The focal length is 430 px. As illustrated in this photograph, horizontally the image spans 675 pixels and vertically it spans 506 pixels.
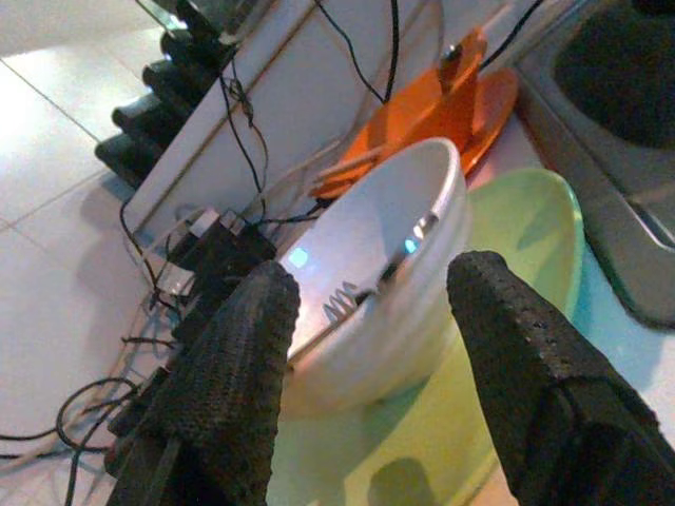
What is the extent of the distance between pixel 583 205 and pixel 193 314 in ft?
1.279

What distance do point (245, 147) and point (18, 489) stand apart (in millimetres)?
528

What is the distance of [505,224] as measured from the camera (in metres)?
0.220

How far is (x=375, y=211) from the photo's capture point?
0.843ft

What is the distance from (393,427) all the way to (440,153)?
0.402ft

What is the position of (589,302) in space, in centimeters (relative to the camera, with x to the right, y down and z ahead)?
(9.4, 1.9, 15.9)

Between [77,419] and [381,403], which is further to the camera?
[77,419]

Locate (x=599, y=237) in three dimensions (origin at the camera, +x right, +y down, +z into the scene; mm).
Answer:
(109, -6, 176)

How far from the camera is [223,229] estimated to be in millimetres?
650

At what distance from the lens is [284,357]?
8.5 centimetres

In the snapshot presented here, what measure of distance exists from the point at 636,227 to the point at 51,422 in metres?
0.672

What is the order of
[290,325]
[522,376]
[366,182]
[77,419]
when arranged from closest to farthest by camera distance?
[522,376] < [290,325] < [366,182] < [77,419]

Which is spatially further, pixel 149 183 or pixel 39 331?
pixel 149 183

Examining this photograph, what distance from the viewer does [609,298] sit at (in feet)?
0.505

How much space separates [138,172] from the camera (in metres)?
0.765

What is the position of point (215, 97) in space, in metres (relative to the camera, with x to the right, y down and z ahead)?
(-0.178, -0.219, 0.596)

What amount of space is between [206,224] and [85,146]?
0.386 metres

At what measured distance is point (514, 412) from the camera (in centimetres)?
7.1

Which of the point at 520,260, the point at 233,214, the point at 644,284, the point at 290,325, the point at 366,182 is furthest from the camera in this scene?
the point at 233,214

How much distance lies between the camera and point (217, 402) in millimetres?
62

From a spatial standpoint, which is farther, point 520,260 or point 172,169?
point 172,169

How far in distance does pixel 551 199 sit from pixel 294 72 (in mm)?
455

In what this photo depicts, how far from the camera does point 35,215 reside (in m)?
0.693
